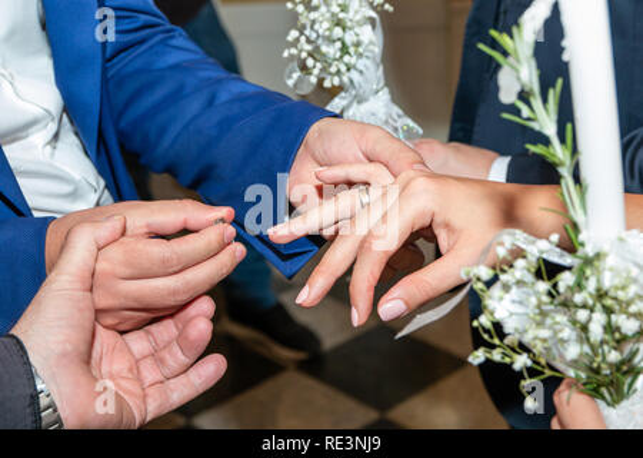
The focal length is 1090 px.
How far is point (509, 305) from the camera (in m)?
0.675
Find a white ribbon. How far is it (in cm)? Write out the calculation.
Pixel: (462, 294)
Edge pixels: (396, 335), (547, 242)
Size in the image = sqrt((547 - 396)**2 + (335 - 242)**2) = 177 px
Real size ~ 11.5 cm
Depth = focal length * real size / size in the image = 1090 * 11.5 / 177 = 70.8 cm
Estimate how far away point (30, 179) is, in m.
0.993
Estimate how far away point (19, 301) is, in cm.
87.8
